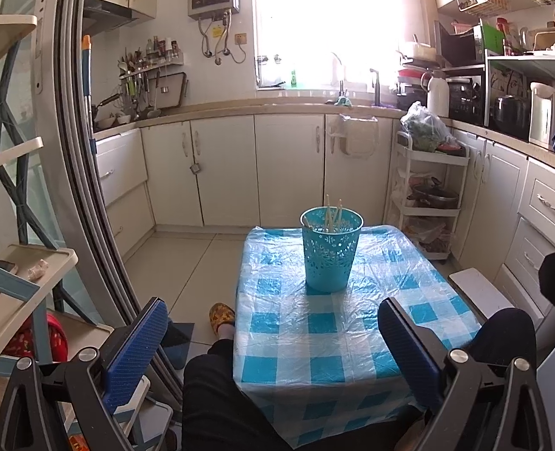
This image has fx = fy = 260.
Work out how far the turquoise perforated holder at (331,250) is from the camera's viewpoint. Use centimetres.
50.4cm
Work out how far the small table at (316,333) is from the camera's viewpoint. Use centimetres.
45.8cm
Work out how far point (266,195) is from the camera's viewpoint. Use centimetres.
149.4cm
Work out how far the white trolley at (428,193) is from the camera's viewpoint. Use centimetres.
115.5cm
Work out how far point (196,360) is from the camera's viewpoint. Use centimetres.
43.0cm
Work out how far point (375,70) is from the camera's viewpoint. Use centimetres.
141.5cm
